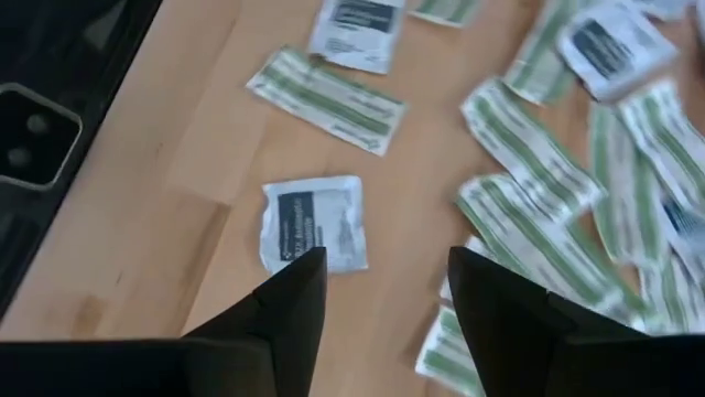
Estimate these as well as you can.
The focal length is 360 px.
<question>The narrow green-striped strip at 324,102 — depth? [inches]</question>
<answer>8</answer>
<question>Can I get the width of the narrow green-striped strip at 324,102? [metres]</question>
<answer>0.03</answer>
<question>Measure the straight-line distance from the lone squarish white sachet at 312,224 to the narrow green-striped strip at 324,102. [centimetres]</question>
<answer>7</answer>
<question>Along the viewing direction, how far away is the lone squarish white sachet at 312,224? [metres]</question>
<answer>0.19</answer>
